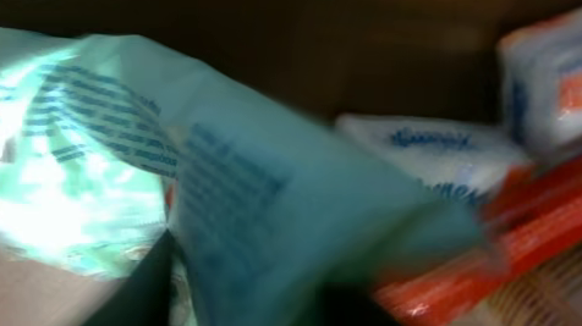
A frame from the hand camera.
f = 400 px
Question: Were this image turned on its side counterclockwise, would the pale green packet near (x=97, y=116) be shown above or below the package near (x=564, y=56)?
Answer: below

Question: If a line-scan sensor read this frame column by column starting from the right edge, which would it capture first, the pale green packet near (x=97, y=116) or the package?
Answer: the package

